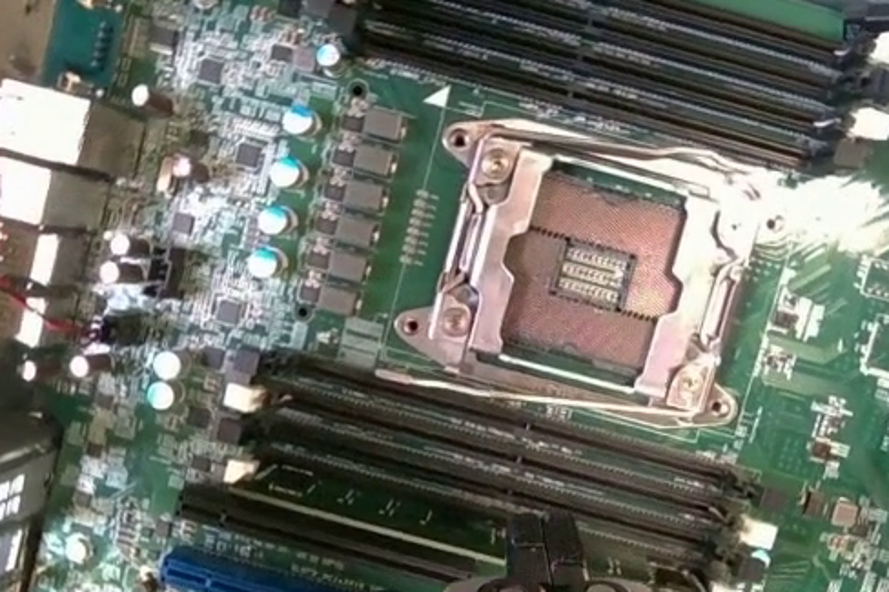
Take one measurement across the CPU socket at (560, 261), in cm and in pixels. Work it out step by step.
True span ≈ 8.2 cm
Endpoints: (453, 241), (737, 296)
Span in pixels = √((737 − 453)² + (296 − 241)²) = 289 px
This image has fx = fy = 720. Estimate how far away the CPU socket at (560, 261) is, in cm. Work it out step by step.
Distance = focal length × true span ÷ span in pixels = 720 × 8.2 ÷ 289 = 20.4 cm
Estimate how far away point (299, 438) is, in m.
0.209
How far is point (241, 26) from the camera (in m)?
0.206
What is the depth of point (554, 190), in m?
0.205
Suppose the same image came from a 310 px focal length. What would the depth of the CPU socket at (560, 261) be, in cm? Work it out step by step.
Distance = focal length × true span ÷ span in pixels = 310 × 8.2 ÷ 289 = 8.8 cm
